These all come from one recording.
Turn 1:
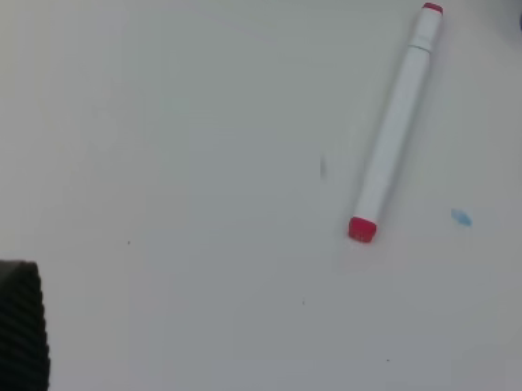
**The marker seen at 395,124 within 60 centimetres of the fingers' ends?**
Yes

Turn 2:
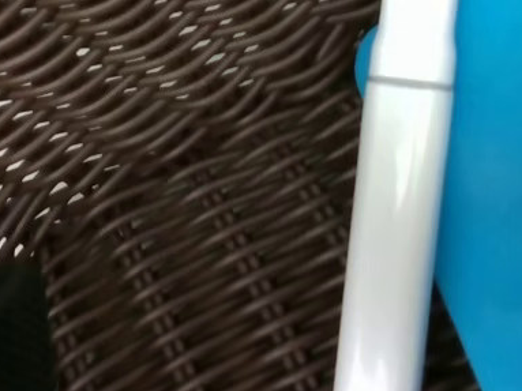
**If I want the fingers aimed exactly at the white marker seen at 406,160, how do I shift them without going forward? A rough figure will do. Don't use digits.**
Two centimetres right, then one centimetre up

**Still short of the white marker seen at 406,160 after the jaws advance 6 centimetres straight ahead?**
No

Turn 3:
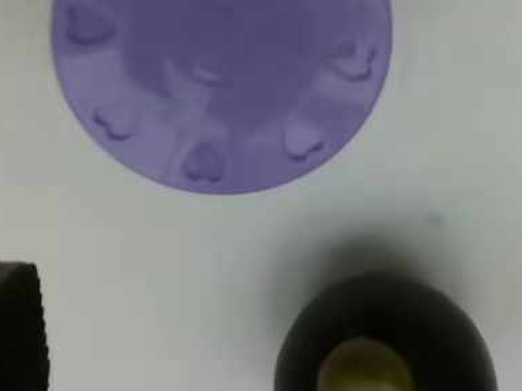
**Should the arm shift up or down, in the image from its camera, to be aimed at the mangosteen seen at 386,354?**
Down

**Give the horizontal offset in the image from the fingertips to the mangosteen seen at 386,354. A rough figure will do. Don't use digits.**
Two centimetres right

